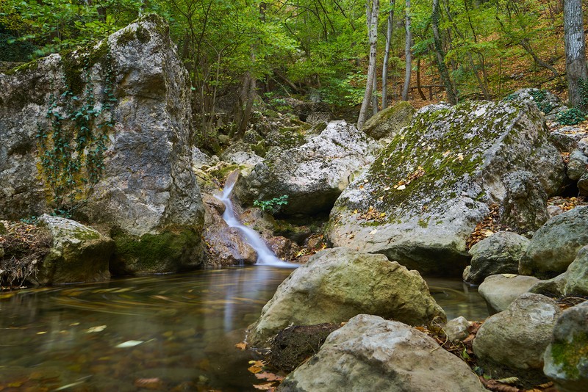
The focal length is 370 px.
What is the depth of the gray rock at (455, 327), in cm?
251.6
